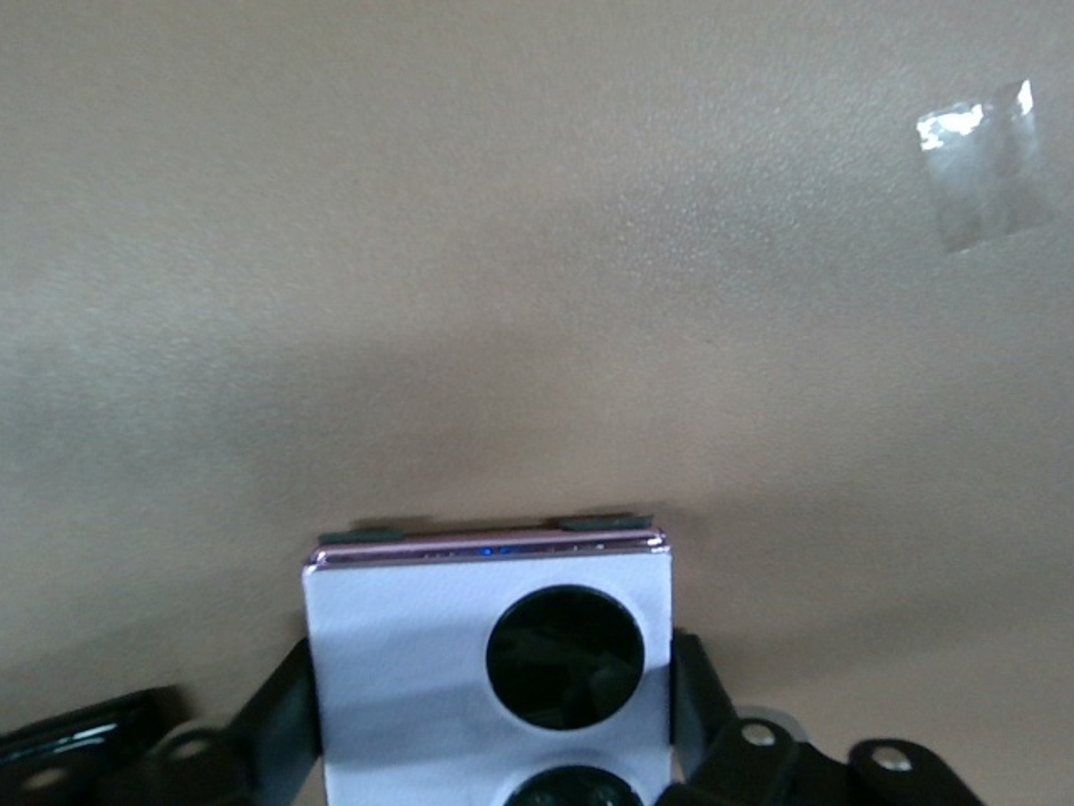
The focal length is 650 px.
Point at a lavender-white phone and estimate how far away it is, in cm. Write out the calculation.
Pixel: (490, 665)
Edges: (314, 665), (668, 665)
Apparent span = 668 − 314 = 354 px
Actual span ≈ 7.3 cm
Depth = focal length × actual span ÷ apparent span = 650 × 7.3 ÷ 354 = 13.4 cm
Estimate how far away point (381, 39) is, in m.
0.125
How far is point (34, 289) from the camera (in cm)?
12.9
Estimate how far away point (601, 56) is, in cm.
12.7
